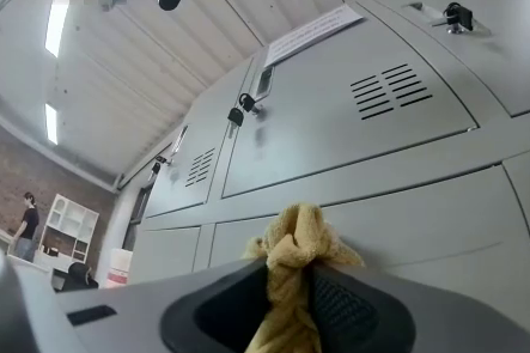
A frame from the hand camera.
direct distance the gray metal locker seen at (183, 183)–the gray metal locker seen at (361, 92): 314 mm
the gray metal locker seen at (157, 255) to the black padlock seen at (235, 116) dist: 261 mm
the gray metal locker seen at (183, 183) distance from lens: 299 mm
